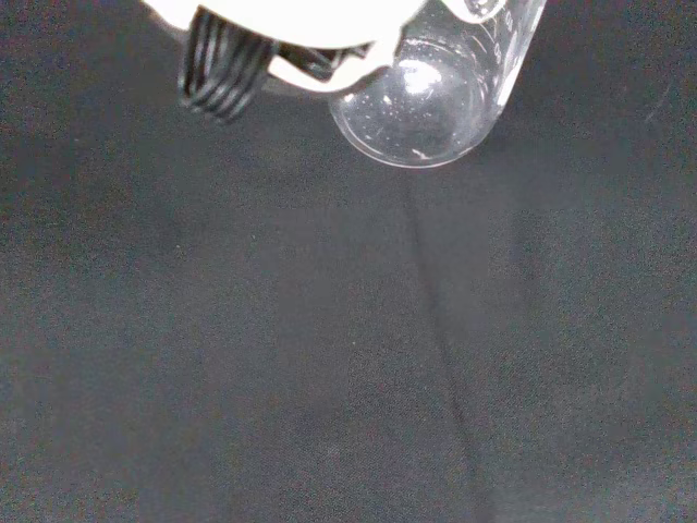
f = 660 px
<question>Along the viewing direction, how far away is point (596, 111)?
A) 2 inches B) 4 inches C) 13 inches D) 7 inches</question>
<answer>C) 13 inches</answer>
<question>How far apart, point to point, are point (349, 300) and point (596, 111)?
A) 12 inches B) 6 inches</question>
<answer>B) 6 inches</answer>
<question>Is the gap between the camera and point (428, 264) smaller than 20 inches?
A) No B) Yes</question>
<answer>B) Yes</answer>
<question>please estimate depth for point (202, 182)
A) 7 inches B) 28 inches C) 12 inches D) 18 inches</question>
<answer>C) 12 inches</answer>
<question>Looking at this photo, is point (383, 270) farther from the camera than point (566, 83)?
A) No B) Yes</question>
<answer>A) No</answer>
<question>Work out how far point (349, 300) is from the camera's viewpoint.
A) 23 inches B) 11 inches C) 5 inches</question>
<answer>B) 11 inches</answer>
